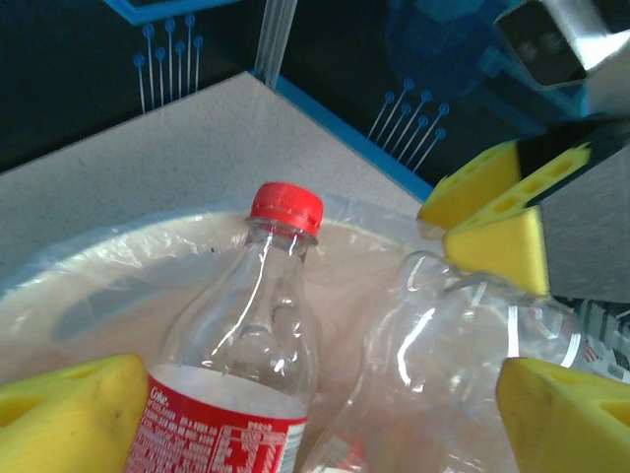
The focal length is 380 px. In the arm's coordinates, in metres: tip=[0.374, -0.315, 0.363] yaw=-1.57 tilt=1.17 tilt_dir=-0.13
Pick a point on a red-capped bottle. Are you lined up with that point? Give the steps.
Red-capped bottle: at (246, 355)
Spot straight below the gripper: (282, 416)
Offset right in the image ≈ -0.014 m
Offset up in the image ≈ 0.017 m
Image right, in the arm's axes = (cos(yaw), sin(yaw)) = (cos(-1.57), sin(-1.57)) = (0.001, -1.000)
Image up, in the arm's axes = (-sin(yaw), cos(yaw)) = (1.000, 0.001)
Move = offset right × image right + offset up × image up = -0.014 × (0.001, -1.000) + 0.017 × (1.000, 0.001) = (0.017, 0.014) m
Target = tip + move = (0.374, -0.315) + (0.017, 0.014) = (0.391, -0.301) m
Distance to move = √(0.017² + 0.014²) = 0.022 m
Lined up (within 0.02 m)? 0.022 ≥ 0.02, so no
